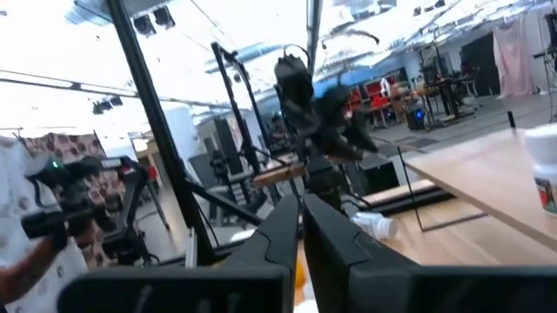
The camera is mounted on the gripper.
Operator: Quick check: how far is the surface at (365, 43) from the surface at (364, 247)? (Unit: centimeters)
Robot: 528.6
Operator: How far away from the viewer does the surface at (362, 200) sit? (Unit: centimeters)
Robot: 76.3
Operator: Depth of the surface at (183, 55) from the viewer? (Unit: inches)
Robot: 165.8
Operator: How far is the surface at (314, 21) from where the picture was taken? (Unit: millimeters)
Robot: 4386
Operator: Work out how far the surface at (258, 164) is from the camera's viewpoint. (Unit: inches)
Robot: 108.7
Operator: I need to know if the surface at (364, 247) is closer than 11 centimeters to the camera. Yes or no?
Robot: yes
